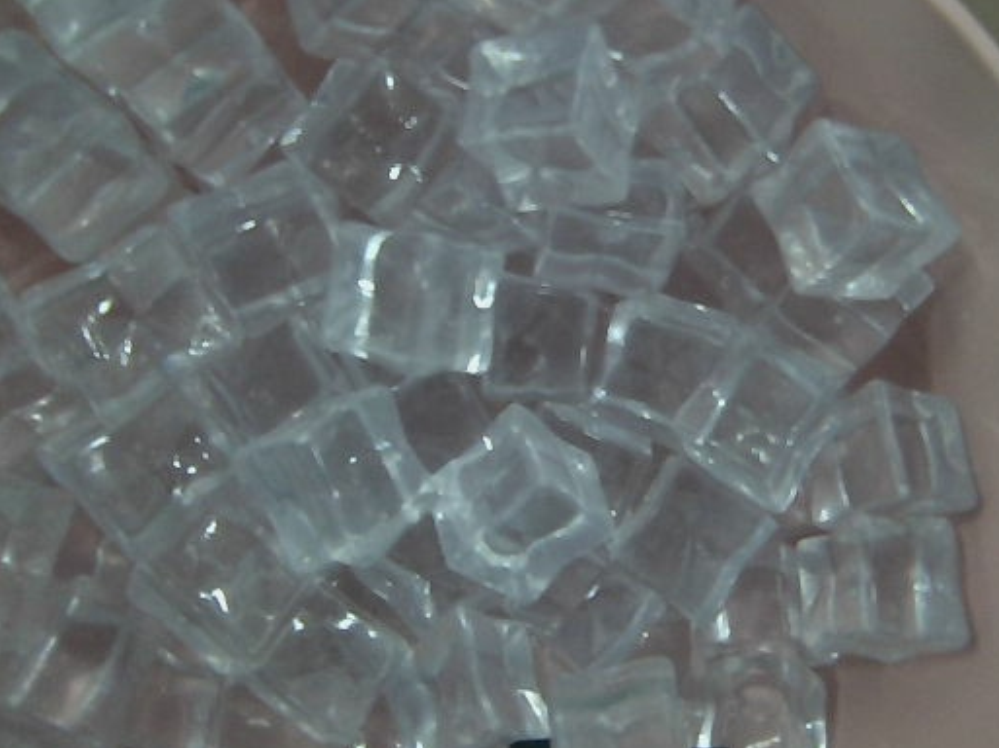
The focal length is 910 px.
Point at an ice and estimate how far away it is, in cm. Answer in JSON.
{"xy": [550, 121], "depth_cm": 15.4}
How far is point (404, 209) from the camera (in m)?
0.158
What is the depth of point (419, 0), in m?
0.150
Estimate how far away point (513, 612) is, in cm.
16.4
